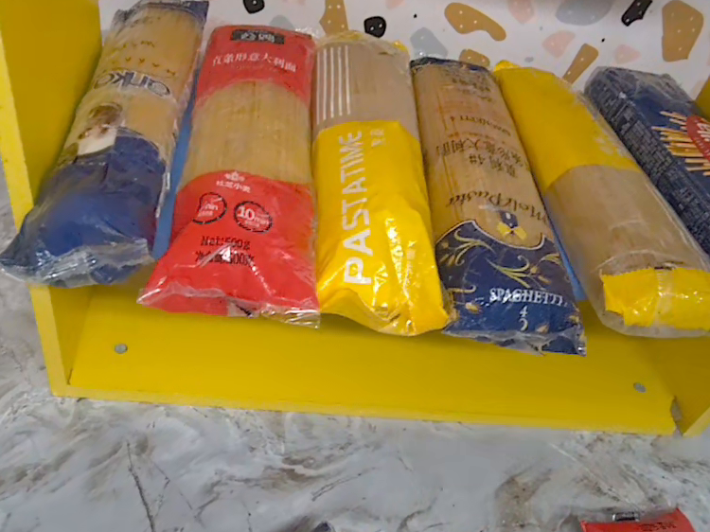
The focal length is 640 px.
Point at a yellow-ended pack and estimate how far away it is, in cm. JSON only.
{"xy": [377, 266], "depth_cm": 33.3}
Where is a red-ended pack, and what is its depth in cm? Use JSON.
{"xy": [239, 266], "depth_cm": 31.6}
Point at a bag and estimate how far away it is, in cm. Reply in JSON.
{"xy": [93, 219], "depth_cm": 30.7}
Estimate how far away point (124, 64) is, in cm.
41.8
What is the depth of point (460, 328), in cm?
33.8
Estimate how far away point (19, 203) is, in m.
0.342
